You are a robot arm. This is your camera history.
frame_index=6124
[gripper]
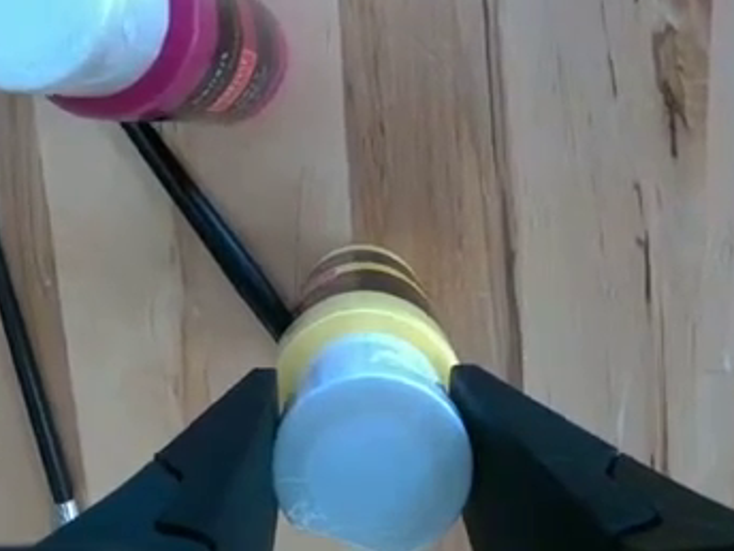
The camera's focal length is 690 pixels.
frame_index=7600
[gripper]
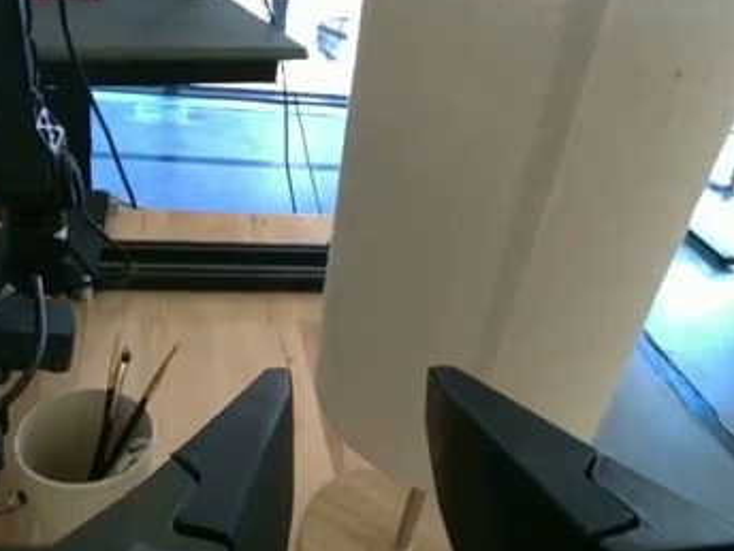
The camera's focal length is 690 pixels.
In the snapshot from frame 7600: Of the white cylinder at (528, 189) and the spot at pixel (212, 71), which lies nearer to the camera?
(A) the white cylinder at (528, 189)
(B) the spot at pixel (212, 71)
(A)
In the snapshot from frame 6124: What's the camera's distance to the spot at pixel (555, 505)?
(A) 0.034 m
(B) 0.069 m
(B)
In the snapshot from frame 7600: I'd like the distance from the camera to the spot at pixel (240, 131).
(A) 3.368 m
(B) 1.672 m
(A)
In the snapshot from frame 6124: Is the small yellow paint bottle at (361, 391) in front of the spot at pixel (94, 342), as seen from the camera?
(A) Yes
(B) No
(A)
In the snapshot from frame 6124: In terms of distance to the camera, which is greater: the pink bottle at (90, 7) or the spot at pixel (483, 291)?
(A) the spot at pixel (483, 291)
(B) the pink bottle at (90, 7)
(A)
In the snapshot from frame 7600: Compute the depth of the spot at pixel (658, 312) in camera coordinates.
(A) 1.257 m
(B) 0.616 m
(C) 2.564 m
(C)
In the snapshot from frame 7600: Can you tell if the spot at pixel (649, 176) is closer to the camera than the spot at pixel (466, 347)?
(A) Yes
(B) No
(A)
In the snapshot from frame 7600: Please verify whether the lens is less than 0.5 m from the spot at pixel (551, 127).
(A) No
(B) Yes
(B)
